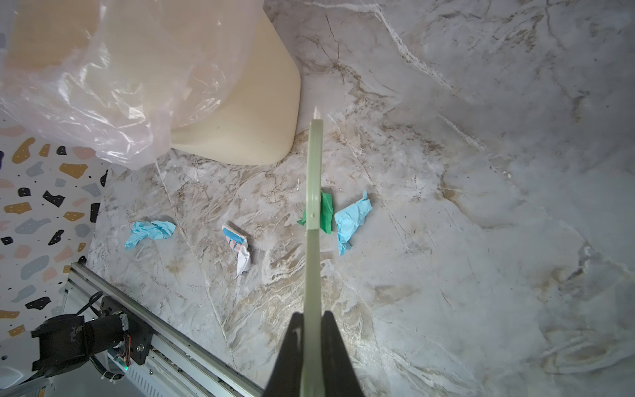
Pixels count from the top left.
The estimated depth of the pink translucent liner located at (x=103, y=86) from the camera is 147 millimetres.
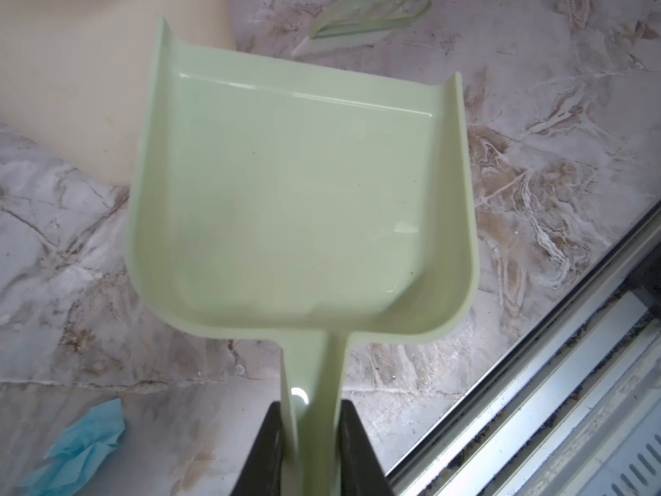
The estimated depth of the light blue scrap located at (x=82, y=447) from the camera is 198 millimetres.
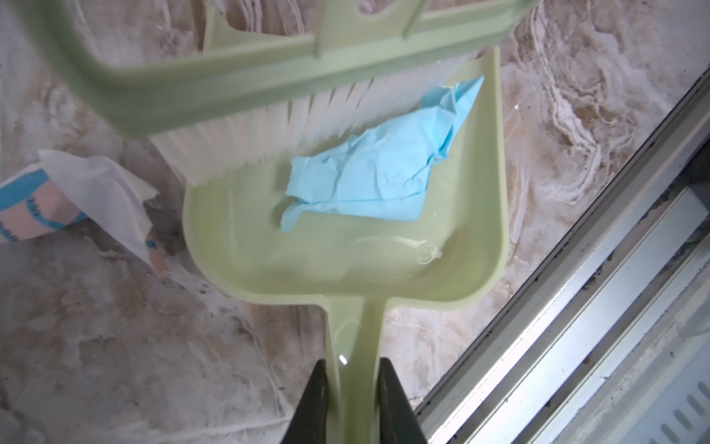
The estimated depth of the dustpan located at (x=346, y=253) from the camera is 114 millimetres.
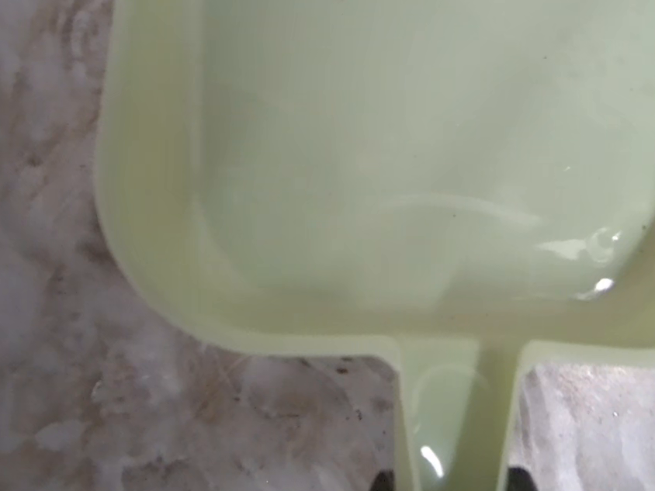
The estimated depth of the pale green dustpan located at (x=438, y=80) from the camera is 110 millimetres.
